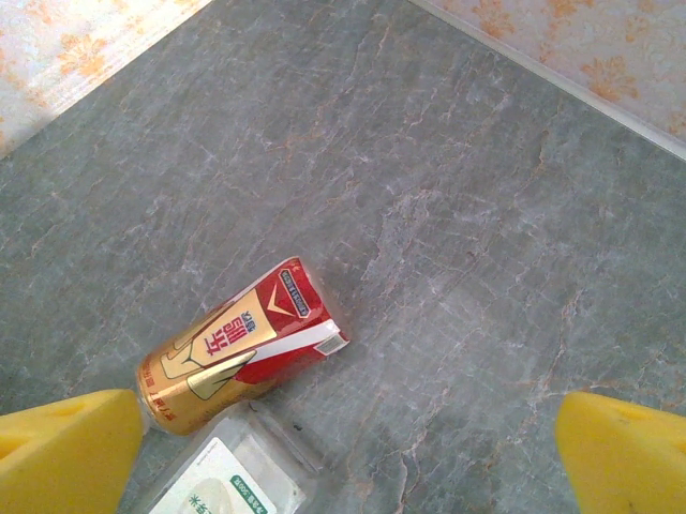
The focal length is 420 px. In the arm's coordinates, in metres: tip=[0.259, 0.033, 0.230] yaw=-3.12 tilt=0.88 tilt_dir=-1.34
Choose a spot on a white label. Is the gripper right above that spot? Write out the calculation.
White label: at (215, 486)
Spot straight below the gripper: (425, 422)
Error right in the picture: about -0.124 m
Error up in the picture: about -0.036 m
Picture right, in the arm's axes = (cos(yaw), sin(yaw)) = (cos(-3.12), sin(-3.12)) = (-1.000, -0.022)
Picture up, in the arm's axes = (-sin(yaw), cos(yaw)) = (0.022, -1.000)
Move = error right * picture right + error up * picture up = -0.124 * (-1.000, -0.022) + (-0.036) * (0.022, -1.000) = (0.123, 0.039) m
New position = tip + move = (0.259, 0.033) + (0.123, 0.039) = (0.382, 0.072) m
Distance to move = sqrt(0.123^2 + 0.039^2) = 0.129 m
Lined up (within 0.02 m)? 0.129 >= 0.02, so no
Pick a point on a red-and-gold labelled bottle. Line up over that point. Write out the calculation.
Red-and-gold labelled bottle: at (282, 326)
Spot straight below the gripper: (425, 422)
Error right in the picture: about -0.082 m
Error up in the picture: about 0.058 m
Picture right, in the arm's axes = (cos(yaw), sin(yaw)) = (cos(-3.12), sin(-3.12)) = (-1.000, -0.022)
Picture up, in the arm's axes = (-sin(yaw), cos(yaw)) = (0.022, -1.000)
Move = error right * picture right + error up * picture up = -0.082 * (-1.000, -0.022) + 0.058 * (0.022, -1.000) = (0.083, -0.056) m
New position = tip + move = (0.259, 0.033) + (0.083, -0.056) = (0.342, -0.023) m
Distance to move = sqrt(0.083^2 + (-0.056)^2) = 0.100 m
Lined up to begin with (within 0.02 m)? 0.100 >= 0.02, so no
